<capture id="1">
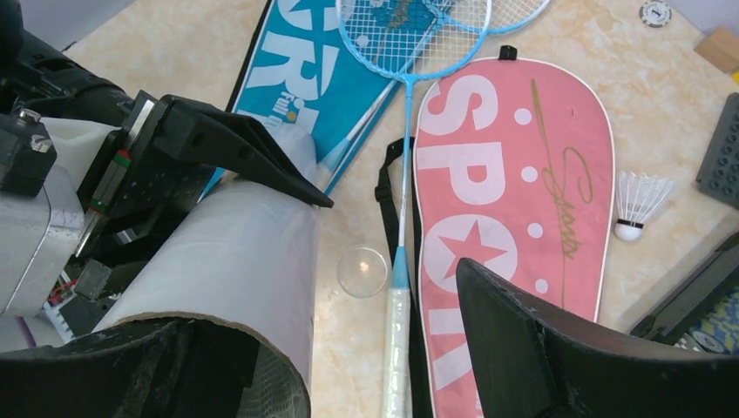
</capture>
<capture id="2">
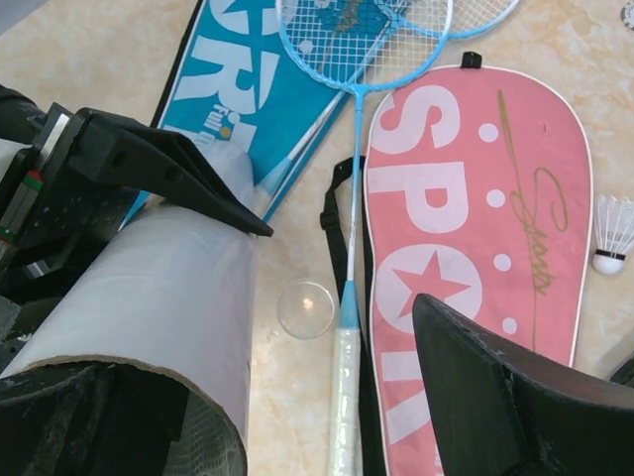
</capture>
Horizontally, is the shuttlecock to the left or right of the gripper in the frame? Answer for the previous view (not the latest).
right
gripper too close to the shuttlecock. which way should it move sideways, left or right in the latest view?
left
